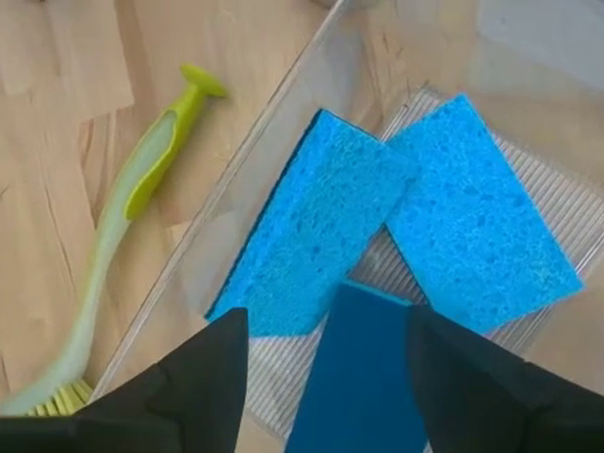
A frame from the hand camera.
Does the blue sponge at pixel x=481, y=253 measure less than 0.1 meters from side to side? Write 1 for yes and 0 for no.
1
